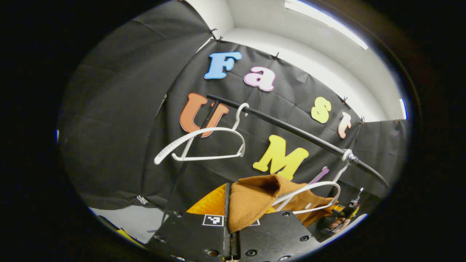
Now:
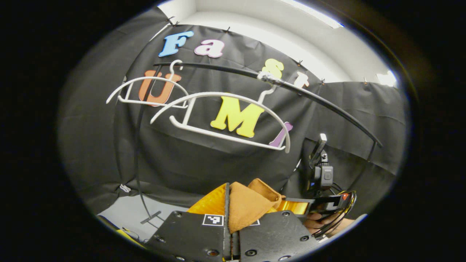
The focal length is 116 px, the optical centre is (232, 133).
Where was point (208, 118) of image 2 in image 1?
[251, 159]
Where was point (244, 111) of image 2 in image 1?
[289, 156]
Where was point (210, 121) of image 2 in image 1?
[253, 163]
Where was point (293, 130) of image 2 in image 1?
[329, 173]
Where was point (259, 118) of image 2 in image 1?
[301, 163]
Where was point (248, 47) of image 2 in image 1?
[298, 81]
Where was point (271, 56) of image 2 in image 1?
[320, 94]
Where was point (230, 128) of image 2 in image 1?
[272, 171]
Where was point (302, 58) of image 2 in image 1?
[345, 94]
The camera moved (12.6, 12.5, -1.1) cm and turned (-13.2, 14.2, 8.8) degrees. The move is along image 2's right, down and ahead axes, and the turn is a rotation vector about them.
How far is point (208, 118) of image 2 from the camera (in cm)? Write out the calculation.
In image 1: (251, 159)
Lens distortion: too large to triangulate
Depth ~ 81.5 cm
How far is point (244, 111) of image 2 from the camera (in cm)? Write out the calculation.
In image 1: (289, 156)
Lens distortion: too large to triangulate
Depth ~ 81.5 cm
